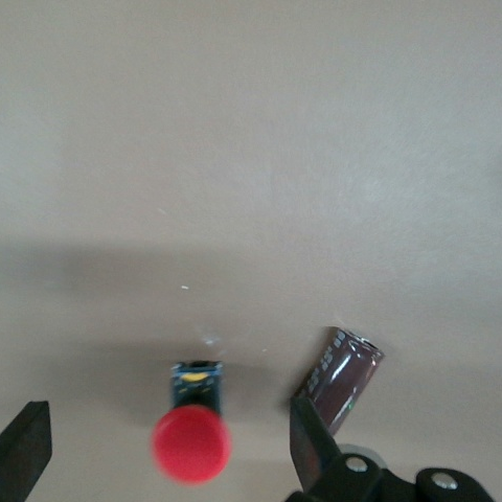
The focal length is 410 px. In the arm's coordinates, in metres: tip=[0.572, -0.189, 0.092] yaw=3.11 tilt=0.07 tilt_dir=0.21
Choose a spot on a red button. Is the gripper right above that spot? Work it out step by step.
Red button: at (190, 436)
Where the gripper would land: (192, 334)
Offset right in the image ≈ 0.005 m
Offset up in the image ≈ -0.028 m
Image right, in the arm's axes = (cos(yaw), sin(yaw)) = (cos(3.11), sin(3.11)) = (-1.000, 0.032)
Image up, in the arm's axes = (-sin(yaw), cos(yaw)) = (-0.032, -1.000)
Move = offset right × image right + offset up × image up = 0.005 × (-1.000, 0.032) + (-0.028) × (-0.032, -1.000) = (-0.004, 0.028) m
Goal = tip + move = (0.572, -0.189) + (-0.004, 0.028) = (0.568, -0.161) m
Distance to move = √((-0.004)² + 0.028²) = 0.028 m
Lined up (within 0.02 m)? 0.028 ≥ 0.02, so no
